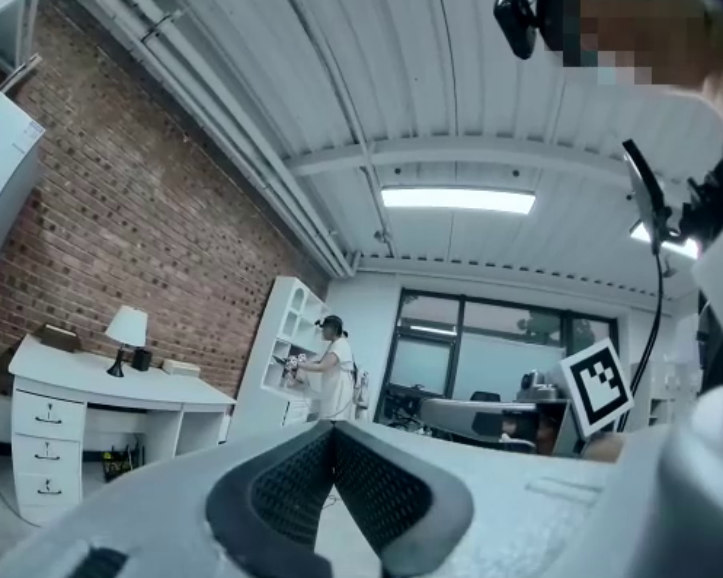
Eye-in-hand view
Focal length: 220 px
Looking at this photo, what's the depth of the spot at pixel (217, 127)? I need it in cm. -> 125.9 cm
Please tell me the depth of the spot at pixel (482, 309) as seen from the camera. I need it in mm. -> 3214 mm
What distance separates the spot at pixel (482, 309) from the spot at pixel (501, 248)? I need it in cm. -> 103.1 cm
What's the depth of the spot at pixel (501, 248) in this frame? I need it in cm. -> 259.8 cm
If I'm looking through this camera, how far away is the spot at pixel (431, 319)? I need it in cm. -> 334.7 cm
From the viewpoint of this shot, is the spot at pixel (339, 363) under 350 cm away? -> yes
